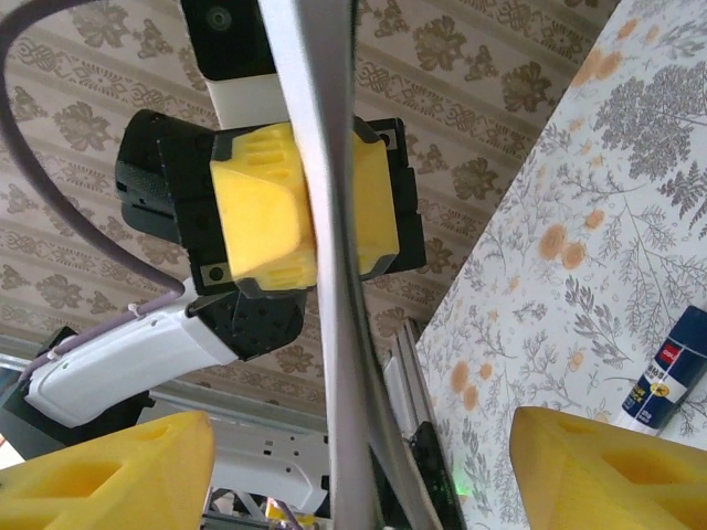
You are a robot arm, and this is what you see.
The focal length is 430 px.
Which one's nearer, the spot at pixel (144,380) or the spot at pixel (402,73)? The spot at pixel (144,380)
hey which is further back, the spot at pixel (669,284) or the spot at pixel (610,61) The spot at pixel (610,61)
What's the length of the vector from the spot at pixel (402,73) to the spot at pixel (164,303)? 0.435 m
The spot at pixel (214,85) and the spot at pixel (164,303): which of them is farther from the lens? The spot at pixel (164,303)
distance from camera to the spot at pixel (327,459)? 0.444 m
